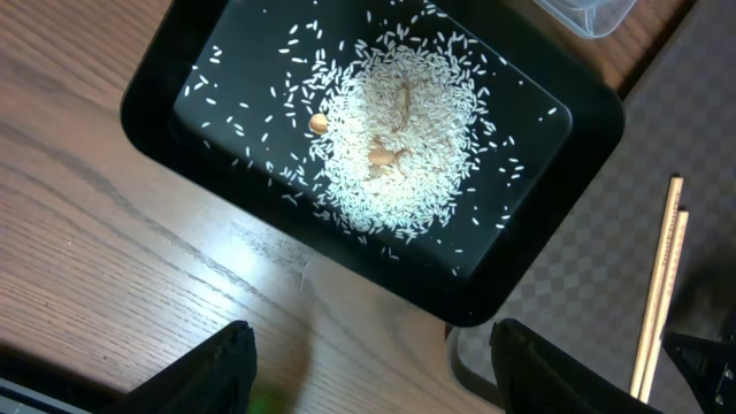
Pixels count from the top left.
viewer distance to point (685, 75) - 27.9 centimetres.
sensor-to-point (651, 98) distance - 28.0 centimetres.
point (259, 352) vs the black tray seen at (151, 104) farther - Point (259, 352).
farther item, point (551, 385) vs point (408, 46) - Point (408, 46).
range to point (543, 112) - 27.4 centimetres.
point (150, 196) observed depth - 26.2 centimetres.
